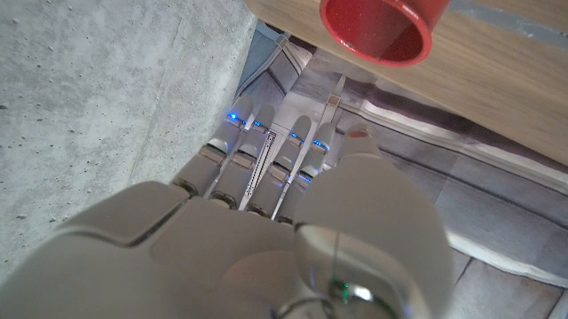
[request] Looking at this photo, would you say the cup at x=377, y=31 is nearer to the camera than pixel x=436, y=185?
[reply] yes
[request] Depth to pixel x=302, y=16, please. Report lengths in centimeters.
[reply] Looks like 38.1 cm.
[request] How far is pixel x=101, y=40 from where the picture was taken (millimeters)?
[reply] 287 mm from the camera.
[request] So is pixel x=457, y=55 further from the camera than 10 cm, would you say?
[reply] yes
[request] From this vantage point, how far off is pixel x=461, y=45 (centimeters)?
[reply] Close to 22.7 cm.
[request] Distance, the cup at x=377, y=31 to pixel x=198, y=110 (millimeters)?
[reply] 472 mm
